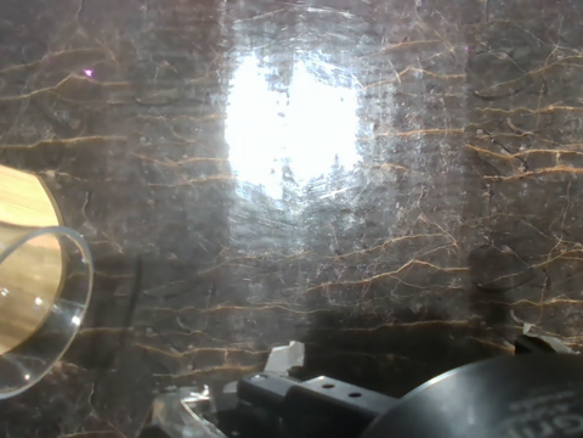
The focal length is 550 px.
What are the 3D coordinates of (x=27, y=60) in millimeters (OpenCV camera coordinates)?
(-202, -121, 431)

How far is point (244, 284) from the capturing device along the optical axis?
0.427 m

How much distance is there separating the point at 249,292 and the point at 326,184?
0.103 m

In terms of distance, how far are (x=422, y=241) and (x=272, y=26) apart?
20.0cm

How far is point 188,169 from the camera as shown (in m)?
0.427

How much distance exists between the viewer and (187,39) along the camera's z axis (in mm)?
425

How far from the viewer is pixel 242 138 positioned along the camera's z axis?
425mm

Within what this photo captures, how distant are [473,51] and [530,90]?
0.053m

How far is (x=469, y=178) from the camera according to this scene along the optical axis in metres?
0.417

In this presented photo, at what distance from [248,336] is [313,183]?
0.424 ft

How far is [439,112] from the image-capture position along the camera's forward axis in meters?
0.418

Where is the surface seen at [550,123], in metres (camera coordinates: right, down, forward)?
(0.198, -0.073, 0.414)

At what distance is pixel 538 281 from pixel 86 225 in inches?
13.79

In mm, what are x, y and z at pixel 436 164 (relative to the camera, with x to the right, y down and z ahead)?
(111, -41, 418)

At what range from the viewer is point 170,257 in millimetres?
429

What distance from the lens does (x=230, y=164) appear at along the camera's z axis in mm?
426

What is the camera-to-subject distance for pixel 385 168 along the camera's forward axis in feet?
1.379

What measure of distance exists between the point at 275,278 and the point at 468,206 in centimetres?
15.9
